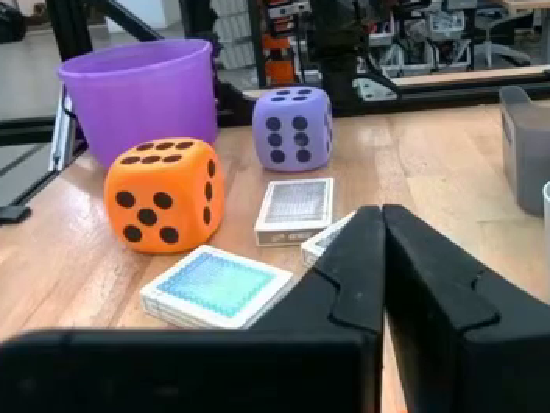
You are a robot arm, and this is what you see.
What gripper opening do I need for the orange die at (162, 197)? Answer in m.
0.102 meters

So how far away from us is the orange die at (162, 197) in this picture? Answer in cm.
41.4 centimeters

